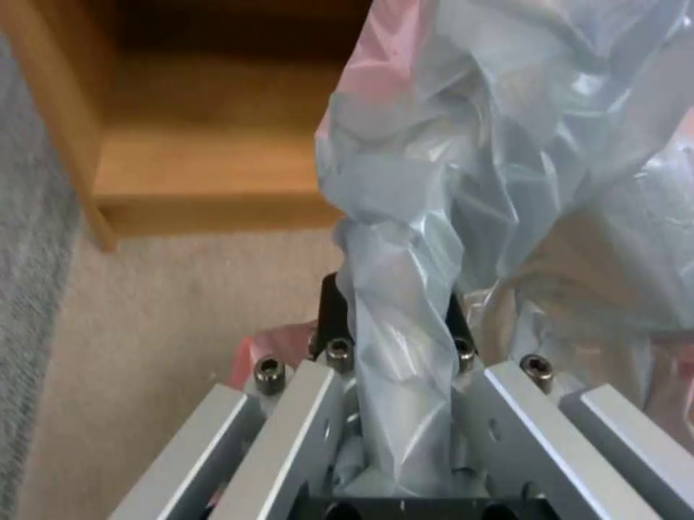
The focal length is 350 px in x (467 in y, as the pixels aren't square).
Prompt: I'd like to know which is nearer the camera: the surface at [153, 138] or the surface at [290, 88].
Response: surface at [153, 138]

Prompt: Is distance camera to the surface at [85, 46] smaller than 200 mm? (Y/N)
Response: N.

Prompt: need distance the surface at [2, 363] to the surface at [110, 98]
I need it in mm. Roughly is fine.
Response: 229

Prompt: how far between the surface at [85, 46] and the surface at [290, 88]
I need it in mm. Roughly is fine.
Response: 228

Prompt: camera distance: the surface at [2, 363] less than the surface at [110, 98]? (Y/N)
Response: Y.

Prompt: Determine whether the surface at [75, 460] is positioned at a distance of less than 190 mm from the camera. (Y/N)
Response: N.

Prompt: The surface at [153, 138] from the surface at [75, 460], distance? I need it in mm. Roughly is fine.
Response: 249

